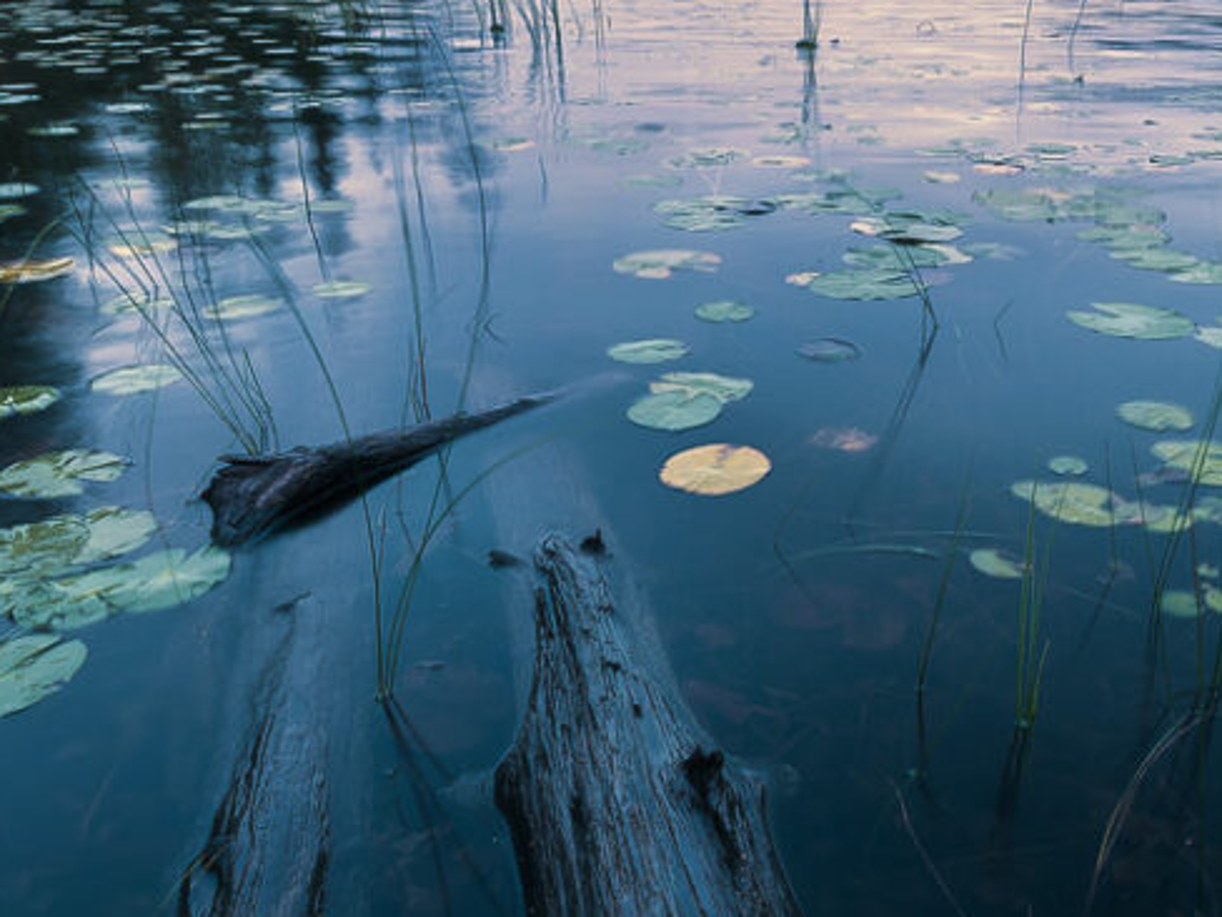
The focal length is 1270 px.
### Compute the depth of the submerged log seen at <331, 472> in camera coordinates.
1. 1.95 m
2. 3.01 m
1.

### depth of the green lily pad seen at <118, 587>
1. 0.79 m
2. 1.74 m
2.

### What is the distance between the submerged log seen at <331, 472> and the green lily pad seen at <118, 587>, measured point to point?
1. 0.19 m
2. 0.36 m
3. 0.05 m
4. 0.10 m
2.

